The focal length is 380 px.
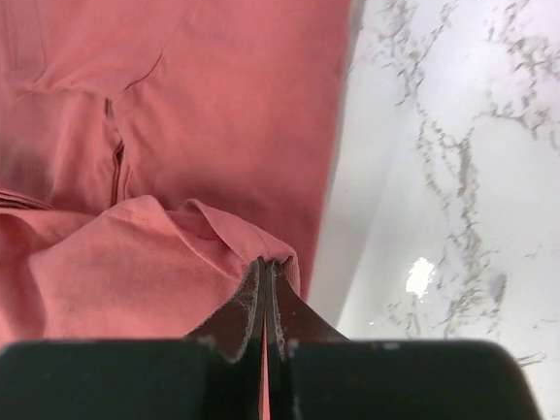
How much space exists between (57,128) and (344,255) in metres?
0.189

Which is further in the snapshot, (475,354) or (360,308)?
(360,308)

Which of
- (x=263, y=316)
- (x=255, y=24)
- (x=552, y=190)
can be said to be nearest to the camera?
(x=263, y=316)

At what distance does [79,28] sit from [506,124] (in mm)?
244

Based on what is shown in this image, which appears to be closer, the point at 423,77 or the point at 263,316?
the point at 263,316

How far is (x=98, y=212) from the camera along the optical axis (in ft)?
0.736

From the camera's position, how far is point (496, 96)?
17.9cm

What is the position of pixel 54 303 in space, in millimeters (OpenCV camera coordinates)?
(-127, 53, 208)

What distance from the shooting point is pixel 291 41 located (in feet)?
0.649

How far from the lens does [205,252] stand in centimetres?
18.5

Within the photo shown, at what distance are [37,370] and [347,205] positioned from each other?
0.179m

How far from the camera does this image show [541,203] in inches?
7.01

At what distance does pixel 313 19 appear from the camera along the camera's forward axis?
0.195 metres

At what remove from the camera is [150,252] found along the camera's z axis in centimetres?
19.7

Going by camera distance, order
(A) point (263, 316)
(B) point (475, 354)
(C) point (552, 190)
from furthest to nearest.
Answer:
(C) point (552, 190), (A) point (263, 316), (B) point (475, 354)

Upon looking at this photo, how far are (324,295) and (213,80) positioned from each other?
5.25 inches

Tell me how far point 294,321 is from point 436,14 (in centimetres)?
16.8

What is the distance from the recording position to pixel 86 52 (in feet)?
0.744

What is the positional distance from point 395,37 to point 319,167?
73 mm

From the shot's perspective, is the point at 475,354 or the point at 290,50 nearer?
the point at 475,354

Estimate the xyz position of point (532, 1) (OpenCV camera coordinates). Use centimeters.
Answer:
(11.3, -9.3, 17.3)

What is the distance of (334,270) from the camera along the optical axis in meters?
0.206

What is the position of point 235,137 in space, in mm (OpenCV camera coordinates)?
(-24, -39, 207)
